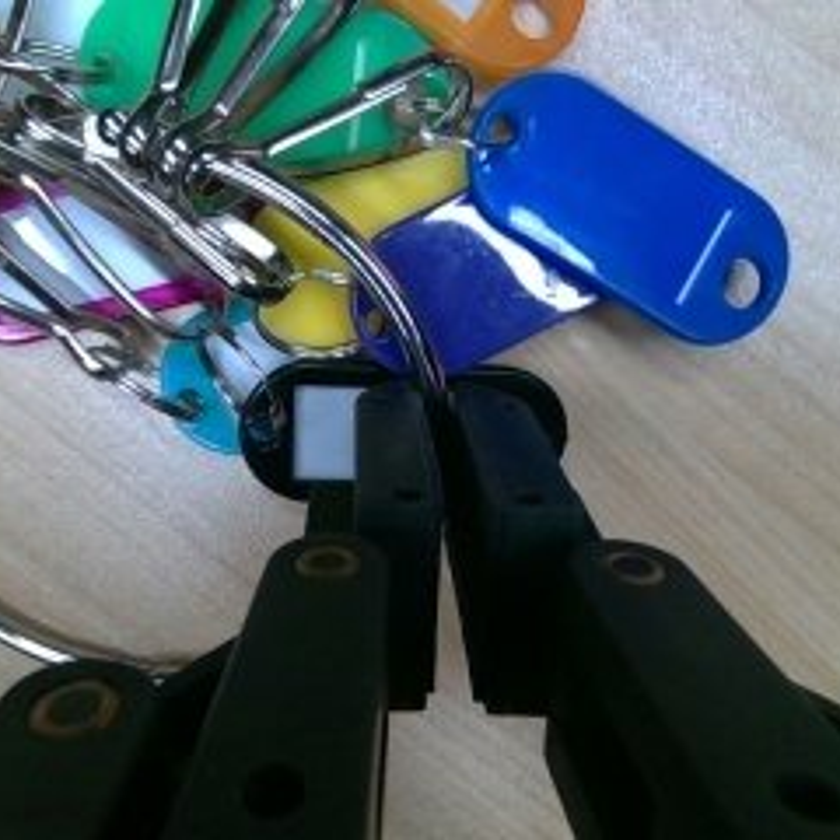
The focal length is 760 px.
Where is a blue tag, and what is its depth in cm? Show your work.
Pixel: (631, 211)
Edges: (482, 116), (773, 304)
Apparent span = sqrt((773 - 482)^2 + (304 - 116)^2) = 346 px
Real span: about 4.8 cm
Distance = focal length * real span / apparent span = 760 * 4.8 / 346 = 10.5 cm
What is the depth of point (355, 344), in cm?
9.3
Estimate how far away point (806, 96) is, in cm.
10.6
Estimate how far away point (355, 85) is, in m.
0.092
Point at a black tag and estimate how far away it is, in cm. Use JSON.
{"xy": [320, 428], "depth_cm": 9.2}
